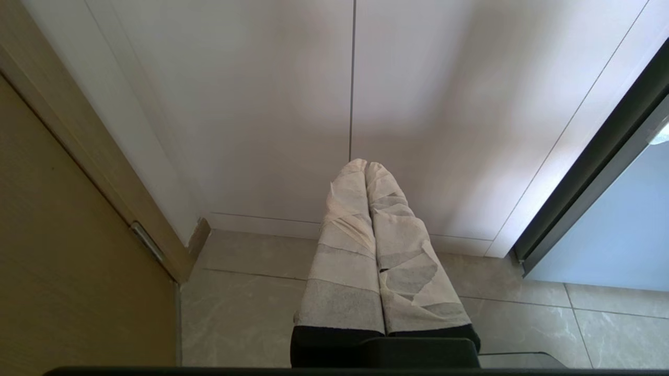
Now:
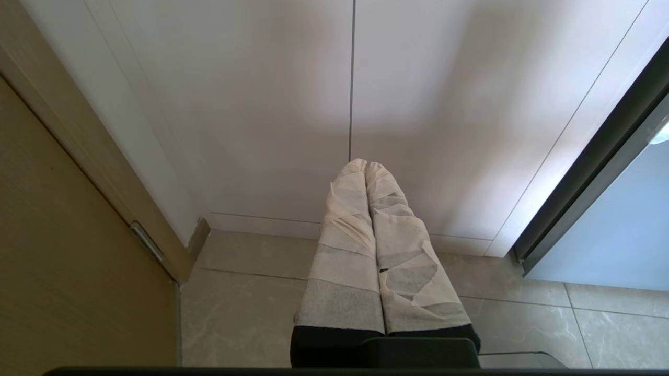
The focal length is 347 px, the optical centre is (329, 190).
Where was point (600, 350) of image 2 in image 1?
[600, 350]
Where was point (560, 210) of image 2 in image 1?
[560, 211]
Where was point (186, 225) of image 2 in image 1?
[187, 225]
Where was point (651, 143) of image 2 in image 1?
[651, 143]
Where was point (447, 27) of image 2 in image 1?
[448, 28]
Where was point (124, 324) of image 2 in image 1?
[125, 324]
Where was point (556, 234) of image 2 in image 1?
[557, 234]
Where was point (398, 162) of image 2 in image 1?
[398, 162]
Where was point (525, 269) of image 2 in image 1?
[525, 270]
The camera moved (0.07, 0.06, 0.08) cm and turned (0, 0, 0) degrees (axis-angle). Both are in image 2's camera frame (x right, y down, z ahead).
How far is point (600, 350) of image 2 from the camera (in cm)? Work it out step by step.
In image 1: (600, 350)
Lens distortion: small
Corrected for the turn = (600, 350) rotated by (0, 0, 0) degrees = (600, 350)
Shift in x = 600 - 600 = 0 px, too small to triangulate
Depth by eye ≈ 96.0 cm
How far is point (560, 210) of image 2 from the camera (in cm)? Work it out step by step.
In image 1: (560, 211)
Lens distortion: small
Corrected for the turn = (560, 211) rotated by (0, 0, 0) degrees = (560, 211)
Shift in y = 211 - 210 = 1 px, too small to triangulate
Depth by eye ≈ 89.1 cm
